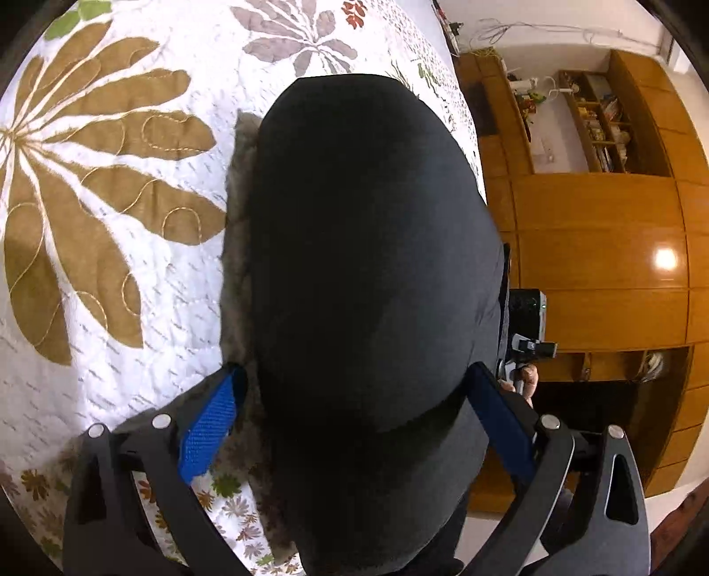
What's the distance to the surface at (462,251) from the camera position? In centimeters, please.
Approximately 10 centimeters.
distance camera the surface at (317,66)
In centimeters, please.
Approximately 15 centimeters.
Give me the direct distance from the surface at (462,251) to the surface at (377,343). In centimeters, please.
Approximately 5 centimeters.
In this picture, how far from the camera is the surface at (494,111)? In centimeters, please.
Approximately 146 centimeters.
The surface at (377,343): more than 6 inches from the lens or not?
No.
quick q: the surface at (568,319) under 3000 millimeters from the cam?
Yes.
